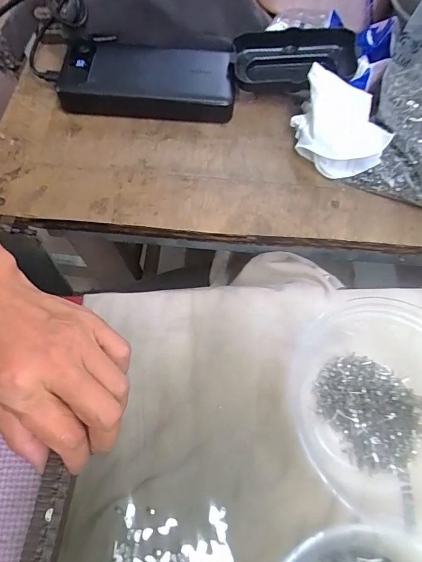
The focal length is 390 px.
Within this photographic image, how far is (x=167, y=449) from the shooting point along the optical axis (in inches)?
10.04

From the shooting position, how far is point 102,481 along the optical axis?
0.249m

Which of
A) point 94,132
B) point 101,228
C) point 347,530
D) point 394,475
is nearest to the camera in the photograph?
point 347,530

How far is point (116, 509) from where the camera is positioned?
0.239m

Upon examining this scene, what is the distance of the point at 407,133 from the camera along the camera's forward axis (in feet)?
0.994

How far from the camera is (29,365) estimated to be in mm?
202

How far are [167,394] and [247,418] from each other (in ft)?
0.190

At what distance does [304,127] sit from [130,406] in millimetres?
264

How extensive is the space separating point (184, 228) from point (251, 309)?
0.083 metres

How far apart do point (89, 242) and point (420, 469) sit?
68.8 centimetres

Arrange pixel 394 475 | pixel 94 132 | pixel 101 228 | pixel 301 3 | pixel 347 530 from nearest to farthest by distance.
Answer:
pixel 347 530 < pixel 394 475 < pixel 101 228 < pixel 94 132 < pixel 301 3

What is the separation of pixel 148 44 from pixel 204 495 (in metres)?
0.391

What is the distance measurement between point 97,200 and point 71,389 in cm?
16.5

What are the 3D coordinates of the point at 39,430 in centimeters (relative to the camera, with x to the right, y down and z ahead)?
(-8.9, 7.8, 20.2)

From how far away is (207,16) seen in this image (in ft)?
1.253

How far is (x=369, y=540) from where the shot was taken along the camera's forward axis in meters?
0.212

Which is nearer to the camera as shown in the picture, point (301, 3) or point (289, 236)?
point (289, 236)

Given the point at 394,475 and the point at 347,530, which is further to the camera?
the point at 394,475

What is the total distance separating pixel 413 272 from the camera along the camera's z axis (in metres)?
0.378

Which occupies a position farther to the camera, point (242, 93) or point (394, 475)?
point (242, 93)

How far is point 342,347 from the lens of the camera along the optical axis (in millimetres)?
295

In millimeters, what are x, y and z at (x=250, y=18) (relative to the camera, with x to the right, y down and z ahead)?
(39, -261, 385)

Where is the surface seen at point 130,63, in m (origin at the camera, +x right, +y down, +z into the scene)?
(-0.075, -0.202, 0.361)
